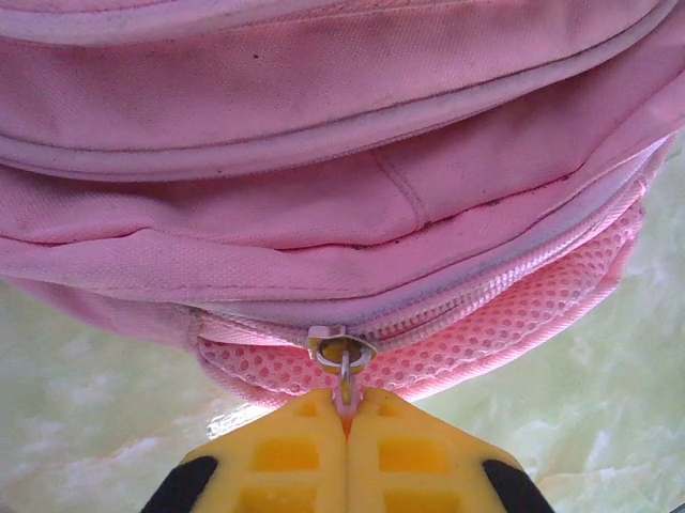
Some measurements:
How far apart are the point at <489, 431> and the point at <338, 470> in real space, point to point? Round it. 18 cm
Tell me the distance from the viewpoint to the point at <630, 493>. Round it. 25 cm
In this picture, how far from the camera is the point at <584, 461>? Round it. 24 cm
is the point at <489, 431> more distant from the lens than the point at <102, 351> Yes
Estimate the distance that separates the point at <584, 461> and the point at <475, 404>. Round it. 9 cm
